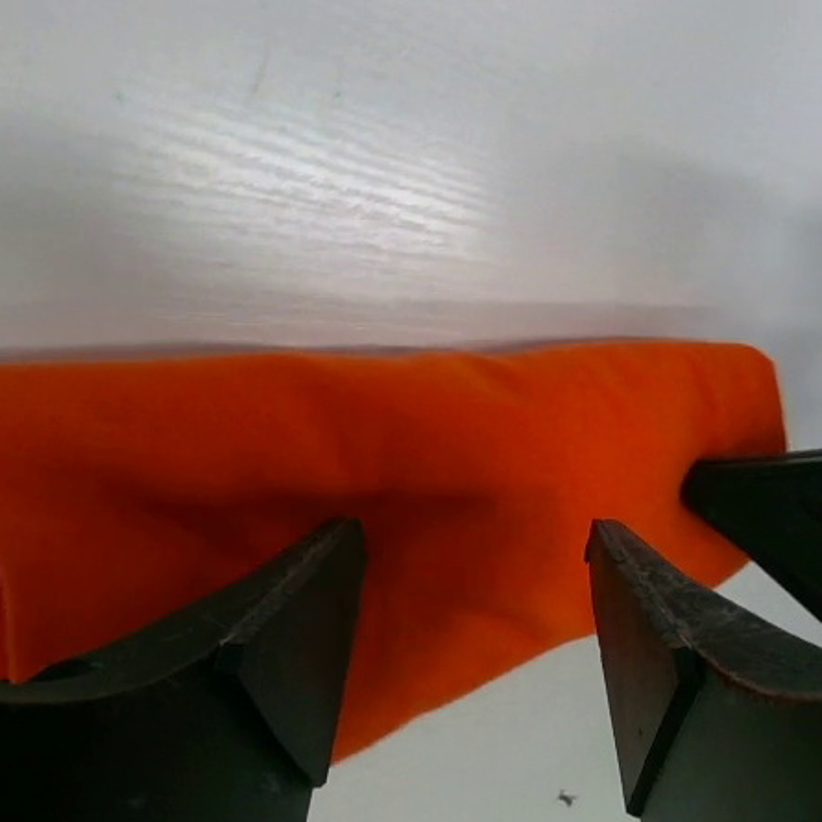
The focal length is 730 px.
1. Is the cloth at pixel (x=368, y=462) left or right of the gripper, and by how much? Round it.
2 centimeters left
